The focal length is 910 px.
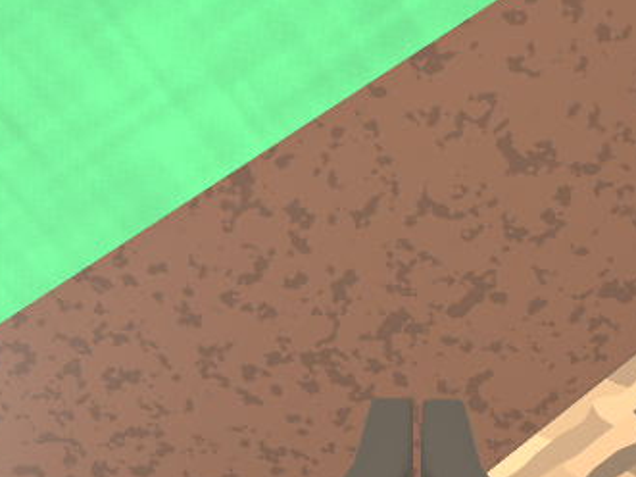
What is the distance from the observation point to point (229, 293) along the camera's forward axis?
23.4cm

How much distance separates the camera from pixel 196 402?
0.249 m

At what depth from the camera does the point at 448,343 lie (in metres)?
0.232

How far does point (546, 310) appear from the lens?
0.224 m

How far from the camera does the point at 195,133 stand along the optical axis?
8.52 inches
